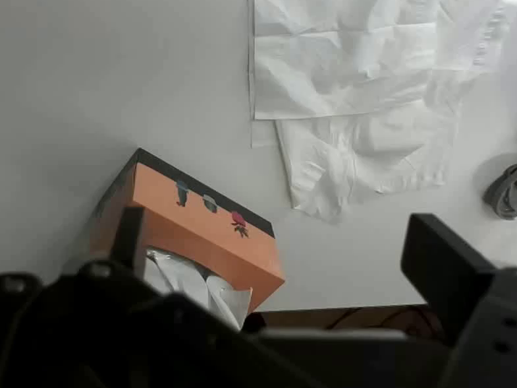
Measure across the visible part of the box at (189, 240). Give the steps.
Physical span ≈ 26.1 cm
Opposite edges: (105, 193), (275, 289)
Apparent span = sqrt((275 - 105)^2 + (289 - 193)^2) = 195 px
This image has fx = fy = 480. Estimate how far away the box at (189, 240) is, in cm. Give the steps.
Depth = focal length * physical span / apparent span = 480 * 26.1 / 195 = 64.2 cm
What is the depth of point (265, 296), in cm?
64.8
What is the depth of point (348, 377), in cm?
8.6
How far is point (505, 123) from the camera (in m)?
0.659
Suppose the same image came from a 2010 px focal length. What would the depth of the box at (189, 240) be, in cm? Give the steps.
Depth = focal length * physical span / apparent span = 2010 * 26.1 / 195 = 269.0 cm
